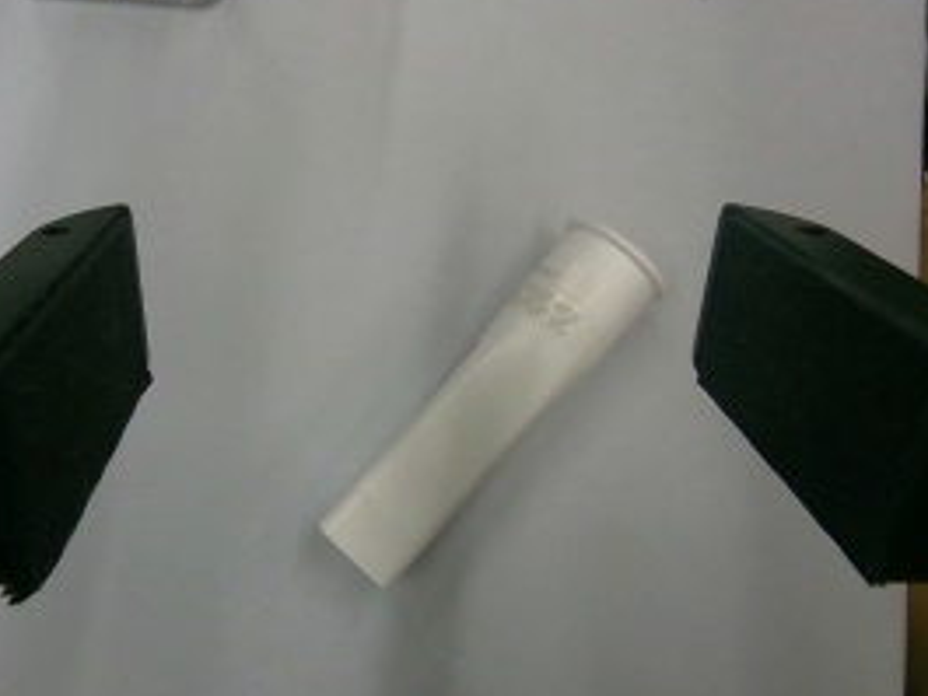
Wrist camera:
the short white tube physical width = 0.7 inches
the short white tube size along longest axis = 3.5 inches
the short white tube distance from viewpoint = 6.3 inches
